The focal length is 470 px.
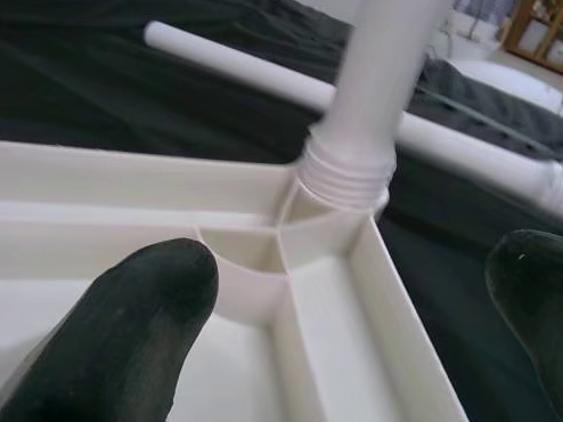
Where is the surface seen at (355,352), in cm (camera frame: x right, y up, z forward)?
(3.9, -7.6, 24.1)

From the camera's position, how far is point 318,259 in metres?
0.287

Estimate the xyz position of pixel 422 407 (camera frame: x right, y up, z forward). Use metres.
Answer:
(0.064, -0.090, 0.203)

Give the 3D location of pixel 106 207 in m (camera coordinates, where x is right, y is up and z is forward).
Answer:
(-0.101, 0.002, 0.277)

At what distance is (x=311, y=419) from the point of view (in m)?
0.204

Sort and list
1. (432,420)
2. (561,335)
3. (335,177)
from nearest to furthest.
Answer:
(561,335)
(432,420)
(335,177)

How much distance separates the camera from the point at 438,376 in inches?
7.68

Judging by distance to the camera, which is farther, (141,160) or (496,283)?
(141,160)

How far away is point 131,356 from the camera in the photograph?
0.066 metres

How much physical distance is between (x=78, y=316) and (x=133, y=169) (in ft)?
0.687

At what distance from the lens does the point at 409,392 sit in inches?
8.40

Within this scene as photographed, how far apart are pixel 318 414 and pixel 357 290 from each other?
9.1 cm

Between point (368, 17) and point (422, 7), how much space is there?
26mm

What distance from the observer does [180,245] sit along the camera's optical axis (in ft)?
0.307

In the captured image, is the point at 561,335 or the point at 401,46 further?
the point at 401,46

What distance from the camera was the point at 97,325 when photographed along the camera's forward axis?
0.214 feet

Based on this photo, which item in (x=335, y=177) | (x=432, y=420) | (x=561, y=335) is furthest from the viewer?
(x=335, y=177)

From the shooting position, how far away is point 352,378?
0.751 ft

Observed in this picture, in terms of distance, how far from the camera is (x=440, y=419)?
0.190m

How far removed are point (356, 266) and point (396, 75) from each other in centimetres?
11.4

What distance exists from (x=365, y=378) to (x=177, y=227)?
122 mm

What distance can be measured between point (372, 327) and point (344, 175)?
0.088m
